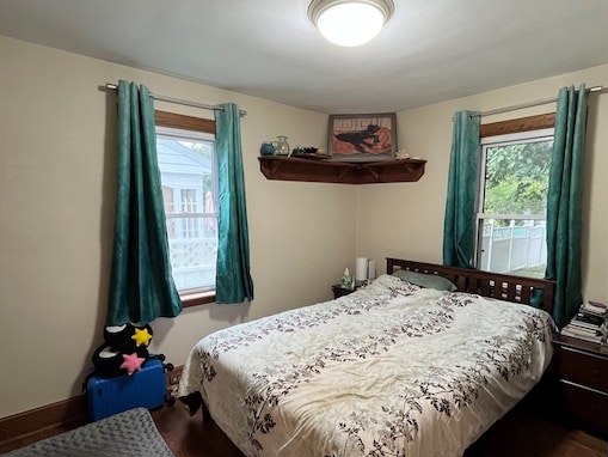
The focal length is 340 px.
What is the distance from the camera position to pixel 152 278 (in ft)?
8.43

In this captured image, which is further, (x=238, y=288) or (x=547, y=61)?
(x=238, y=288)

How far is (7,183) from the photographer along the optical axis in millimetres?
2191

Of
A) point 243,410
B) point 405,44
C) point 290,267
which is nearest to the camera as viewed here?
point 243,410

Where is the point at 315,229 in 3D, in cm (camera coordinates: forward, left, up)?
(371, -14, -2)

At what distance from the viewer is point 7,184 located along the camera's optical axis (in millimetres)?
2190

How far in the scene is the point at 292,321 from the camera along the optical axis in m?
2.37

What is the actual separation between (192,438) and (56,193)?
1.81 meters

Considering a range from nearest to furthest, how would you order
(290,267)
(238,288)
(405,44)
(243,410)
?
(243,410)
(405,44)
(238,288)
(290,267)

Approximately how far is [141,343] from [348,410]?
1700 mm

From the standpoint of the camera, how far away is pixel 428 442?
1.30 meters

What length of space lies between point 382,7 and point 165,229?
78.0 inches

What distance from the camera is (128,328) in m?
2.42

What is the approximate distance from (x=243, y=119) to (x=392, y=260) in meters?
2.02

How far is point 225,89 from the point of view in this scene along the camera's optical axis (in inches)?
119

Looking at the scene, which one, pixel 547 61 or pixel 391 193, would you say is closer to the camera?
pixel 547 61

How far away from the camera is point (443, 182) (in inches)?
127

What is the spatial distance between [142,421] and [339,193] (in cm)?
296

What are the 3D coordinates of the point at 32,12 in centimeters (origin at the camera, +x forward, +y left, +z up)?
(189, 137, 109)

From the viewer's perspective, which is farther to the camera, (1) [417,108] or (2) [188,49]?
(1) [417,108]

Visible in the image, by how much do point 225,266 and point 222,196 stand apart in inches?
23.0

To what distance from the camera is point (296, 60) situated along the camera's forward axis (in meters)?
2.38

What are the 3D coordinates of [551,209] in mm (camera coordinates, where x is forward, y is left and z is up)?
(2445, -1845, 134)
